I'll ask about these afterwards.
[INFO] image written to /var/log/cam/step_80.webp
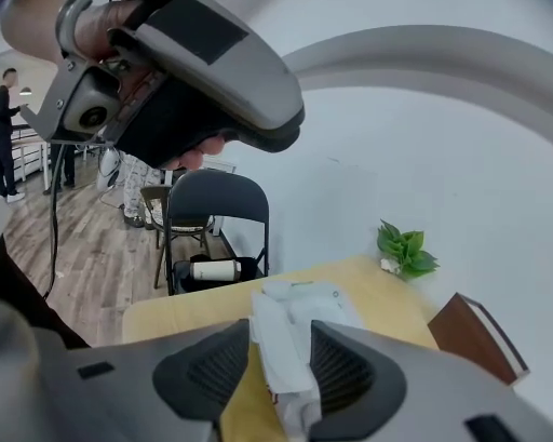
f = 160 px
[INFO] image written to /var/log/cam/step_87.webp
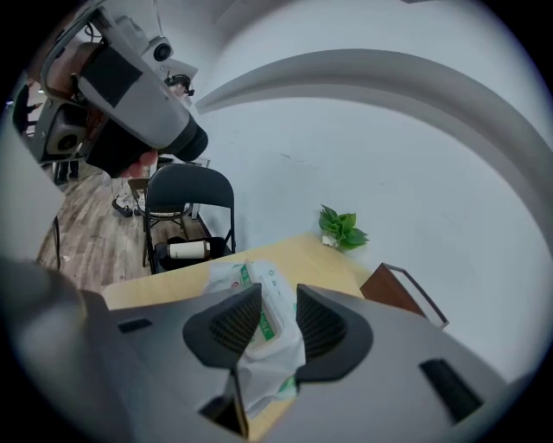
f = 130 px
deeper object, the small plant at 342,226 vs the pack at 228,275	The small plant
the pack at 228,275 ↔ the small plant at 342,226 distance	15 inches
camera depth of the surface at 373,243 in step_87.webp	17 inches
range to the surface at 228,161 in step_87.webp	40 inches
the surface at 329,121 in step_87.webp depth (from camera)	19 inches
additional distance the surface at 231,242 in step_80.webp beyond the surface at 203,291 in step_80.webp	51 inches
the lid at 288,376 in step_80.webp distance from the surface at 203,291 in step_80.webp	6 inches
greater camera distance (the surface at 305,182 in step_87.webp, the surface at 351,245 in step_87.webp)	The surface at 305,182 in step_87.webp
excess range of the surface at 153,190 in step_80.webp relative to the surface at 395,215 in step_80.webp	10 inches
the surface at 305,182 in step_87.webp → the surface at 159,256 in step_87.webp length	30 inches
